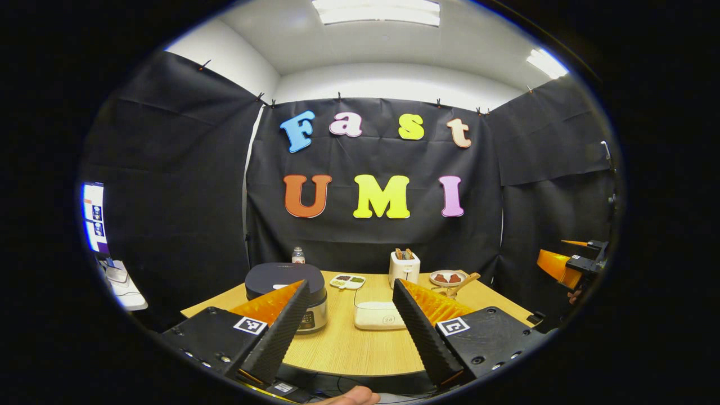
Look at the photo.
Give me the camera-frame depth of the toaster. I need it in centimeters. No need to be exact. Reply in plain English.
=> Around 66 cm.
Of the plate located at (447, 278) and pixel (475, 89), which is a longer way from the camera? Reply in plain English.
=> I think pixel (475, 89).
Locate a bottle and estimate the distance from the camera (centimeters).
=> (297, 256), 81 cm
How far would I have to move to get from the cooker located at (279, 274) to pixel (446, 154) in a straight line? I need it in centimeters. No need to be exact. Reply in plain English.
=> Close to 116 cm.
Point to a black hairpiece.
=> I can't see the black hairpiece here.
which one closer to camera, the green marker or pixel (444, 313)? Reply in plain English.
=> The camera can't see the green marker from here.
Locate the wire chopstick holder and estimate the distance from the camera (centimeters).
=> This image doesn't seem to have a wire chopstick holder in it.
